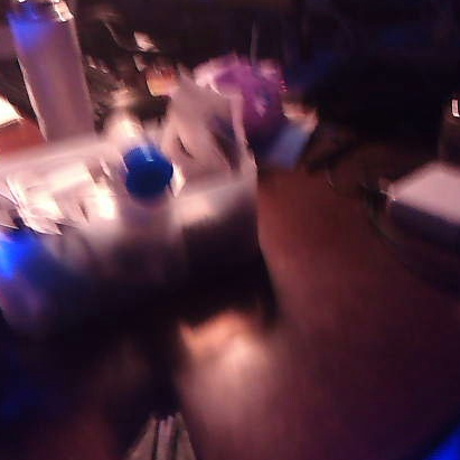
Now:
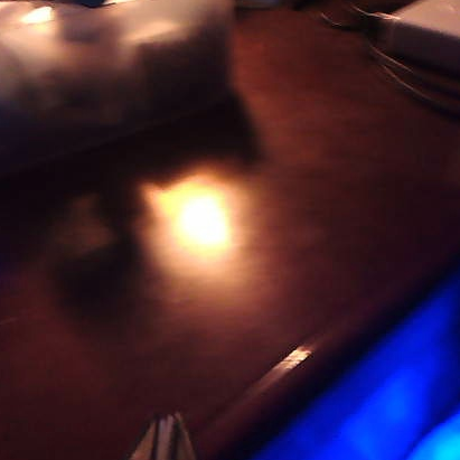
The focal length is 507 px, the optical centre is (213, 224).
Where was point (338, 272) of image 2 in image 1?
[345, 431]
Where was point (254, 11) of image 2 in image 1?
[274, 175]
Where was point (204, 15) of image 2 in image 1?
[234, 200]
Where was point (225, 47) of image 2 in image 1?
[251, 222]
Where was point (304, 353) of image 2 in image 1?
out of view
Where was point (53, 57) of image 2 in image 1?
[116, 241]
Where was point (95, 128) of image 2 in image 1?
[144, 287]
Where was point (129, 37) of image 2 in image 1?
[175, 220]
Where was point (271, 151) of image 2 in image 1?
[289, 312]
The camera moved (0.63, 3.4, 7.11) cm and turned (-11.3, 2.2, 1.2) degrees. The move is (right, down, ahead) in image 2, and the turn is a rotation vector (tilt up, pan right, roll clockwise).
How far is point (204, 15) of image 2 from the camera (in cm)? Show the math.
Same point in image 1: (234, 200)
Lens distortion: small
Without the rotation = (234, 200) rotated by (11.3, -2.2, -1.2) degrees = (213, 97)
Parallax in y = 97 - 15 = 82 px
Pixels from centre = 97 - 224 = -127 px
Depth = (focal length * move down - pixels from centre * move ahead) / parallax = (507 * 3.4 - (-127) * 7.11) / 82 = (1723.8 - (-902.97)) / 82 = 2626.77 / 82 = 32.0 cm
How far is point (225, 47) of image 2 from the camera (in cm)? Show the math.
Same point in image 1: (251, 222)
Lens distortion: small
Without the rotation = (251, 222) rotated by (11.3, -2.2, -1.2) degrees = (231, 120)
Parallax in y = 120 - 47 = 73 px
Pixels from centre = 120 - 224 = -104 px
Depth = (focal length * move down - pixels from centre * move ahead) / parallax = (507 * 3.4 - (-104) * 7.11) / 73 = (1723.8 - (-739.44)) / 73 = 2463.24 / 73 = 33.7 cm
